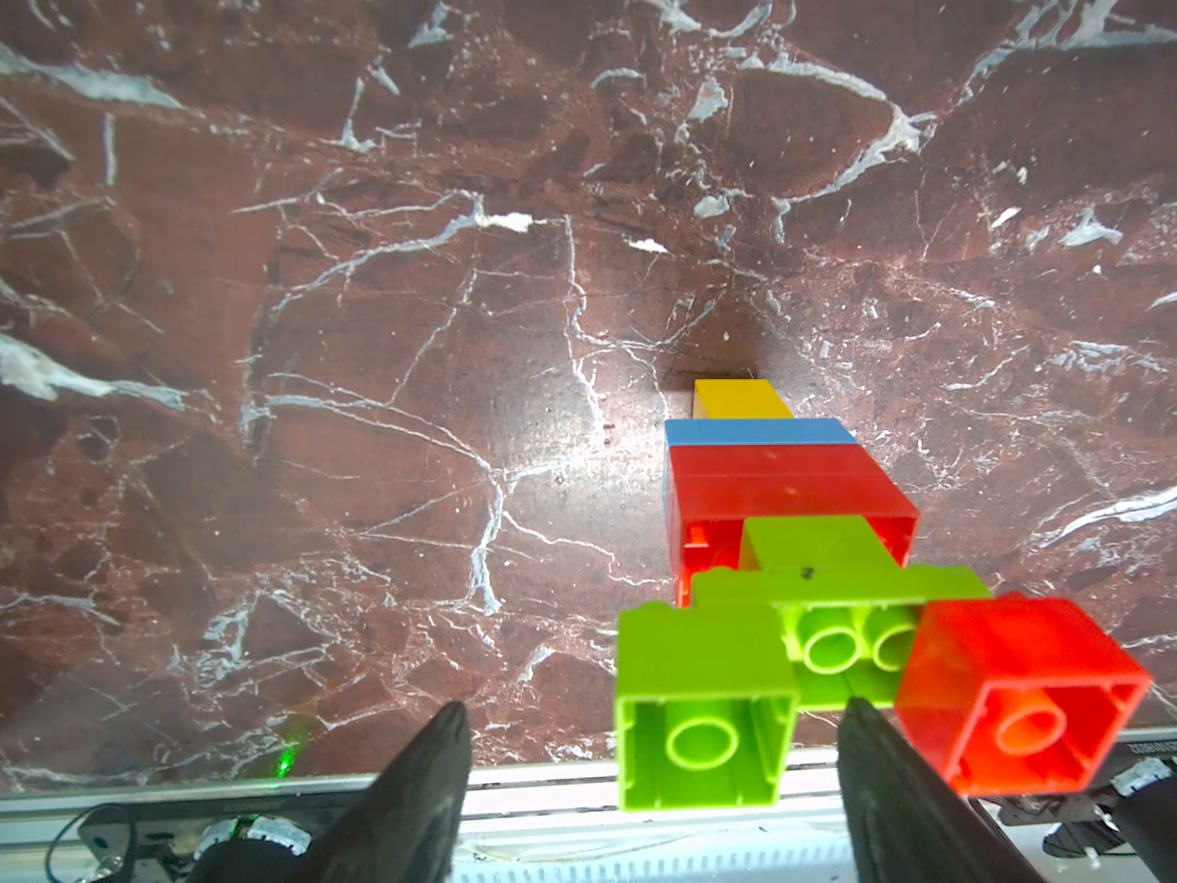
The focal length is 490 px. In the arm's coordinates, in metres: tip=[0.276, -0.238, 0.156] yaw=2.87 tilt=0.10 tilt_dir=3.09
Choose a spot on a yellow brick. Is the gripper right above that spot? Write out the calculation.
Yellow brick: pixel (726, 399)
Spot straight below the gripper: (655, 719)
Offset right in the image ≈ 0.040 m
Offset up in the image ≈ 0.015 m
Image right, in the arm's axes = (cos(yaw), sin(yaw)) = (cos(2.87), sin(2.87)) = (-0.963, 0.268)
Image up, in the arm's axes = (-sin(yaw), cos(yaw)) = (-0.268, -0.963)
Move = offset right × image right + offset up × image up = 0.040 × (-0.963, 0.268) + 0.015 × (-0.268, -0.963) = (-0.043, -0.004) m
Target = tip + move = (0.276, -0.238) + (-0.043, -0.004) = (0.233, -0.242) m
Distance to move = √((-0.043)² + (-0.004)²) = 0.043 m
Lined up (within 0.02 m)? 0.043 ≥ 0.02, so no
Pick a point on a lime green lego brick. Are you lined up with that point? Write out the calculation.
Lime green lego brick: pixel (805, 541)
Spot straight below the gripper: (655, 719)
Offset right in the image ≈ 0.040 m
Offset up in the image ≈ 0.014 m
Image right, in the arm's axes = (cos(yaw), sin(yaw)) = (cos(2.87), sin(2.87)) = (-0.963, 0.268)
Image up, in the arm's axes = (-sin(yaw), cos(yaw)) = (-0.268, -0.963)
Move = offset right × image right + offset up × image up = 0.040 × (-0.963, 0.268) + 0.014 × (-0.268, -0.963) = (-0.042, -0.003) m
Target = tip + move = (0.276, -0.238) + (-0.042, -0.003) = (0.234, -0.241) m
Distance to move = √((-0.042)² + (-0.003)²) = 0.042 m
Lined up (within 0.02 m)? 0.042 ≥ 0.02, so no
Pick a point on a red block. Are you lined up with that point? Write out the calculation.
Red block: pixel (1020, 688)
Spot straight below the gripper: (655, 719)
Offset right in the image ≈ 0.064 m
Offset up in the image ≈ 0.011 m
Image right, in the arm's axes = (cos(yaw), sin(yaw)) = (cos(2.87), sin(2.87)) = (-0.963, 0.268)
Image up, in the arm's axes = (-sin(yaw), cos(yaw)) = (-0.268, -0.963)
Move = offset right × image right + offset up × image up = 0.064 × (-0.963, 0.268) + 0.011 × (-0.268, -0.963) = (-0.065, 0.007) m
Target = tip + move = (0.276, -0.238) + (-0.065, 0.007) = (0.211, -0.231) m
Distance to move = √((-0.065)² + 0.007²) = 0.065 m
Lined up (within 0.02 m)? 0.065 ≥ 0.02, so no
